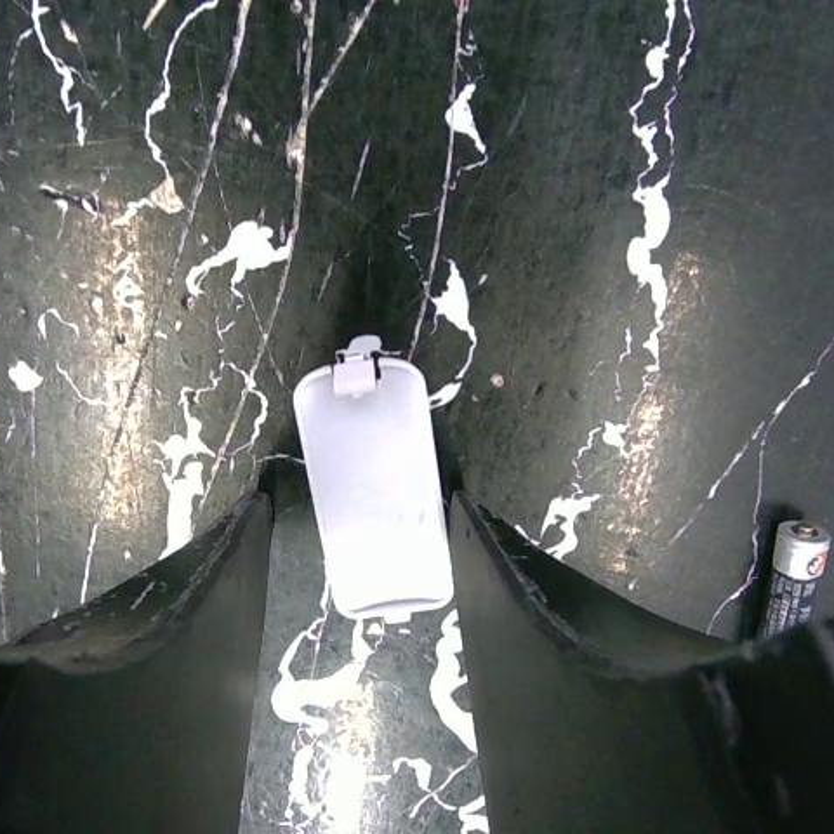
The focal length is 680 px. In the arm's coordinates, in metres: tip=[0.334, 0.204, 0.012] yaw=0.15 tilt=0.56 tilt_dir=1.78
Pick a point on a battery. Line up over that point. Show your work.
Battery: at (801, 548)
Spot straight below the gripper: (361, 513)
Offset right in the image: about 0.094 m
Offset up in the image: about -0.006 m
Image right, in the arm's axes = (cos(yaw), sin(yaw)) = (cos(0.15), sin(0.15)) = (0.989, 0.149)
Image up, in the arm's axes = (-sin(yaw), cos(yaw)) = (-0.149, 0.989)
Move = offset right * image right + offset up * image up = 0.094 * (0.989, 0.149) + (-0.006) * (-0.149, 0.989) = (0.094, 0.008) m
New position = tip + move = (0.334, 0.204) + (0.094, 0.008) = (0.428, 0.212) m
Distance to move = sqrt(0.094^2 + 0.008^2) = 0.094 m
Already lined up (within 0.02 m)? 0.094 >= 0.02, so no
